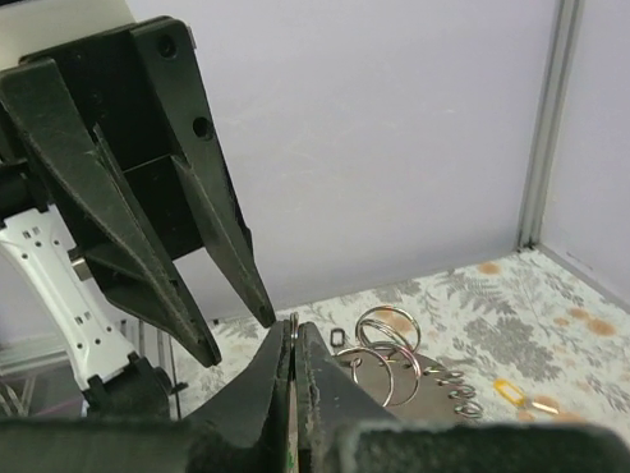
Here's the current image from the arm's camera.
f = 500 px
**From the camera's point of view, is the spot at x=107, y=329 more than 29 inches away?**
no

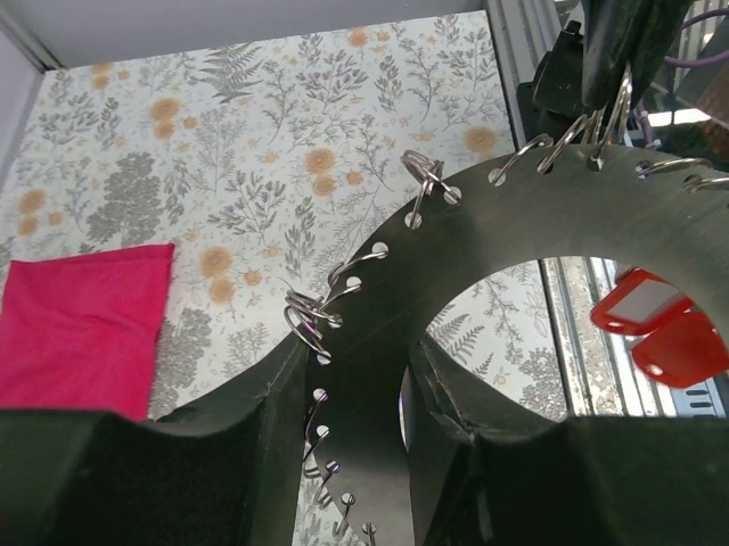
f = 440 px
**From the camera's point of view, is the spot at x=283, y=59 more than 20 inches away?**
yes

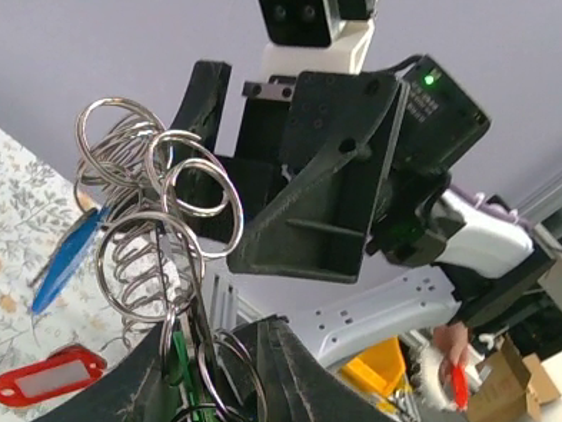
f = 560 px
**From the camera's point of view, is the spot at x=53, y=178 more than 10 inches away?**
yes

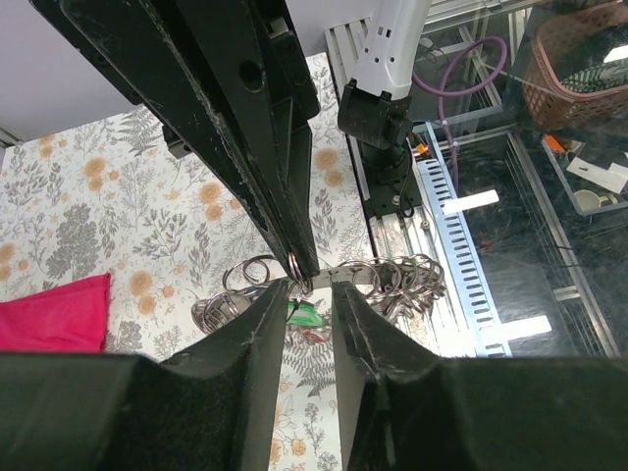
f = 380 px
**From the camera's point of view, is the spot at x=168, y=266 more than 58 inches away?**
no

